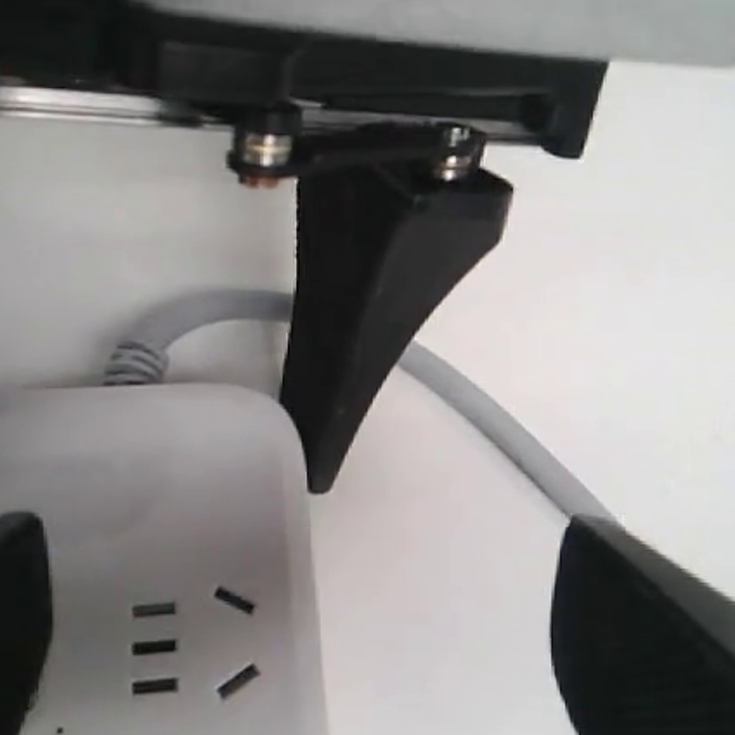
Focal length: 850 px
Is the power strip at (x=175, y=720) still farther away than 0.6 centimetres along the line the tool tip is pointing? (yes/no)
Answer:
yes
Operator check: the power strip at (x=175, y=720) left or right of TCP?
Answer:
left
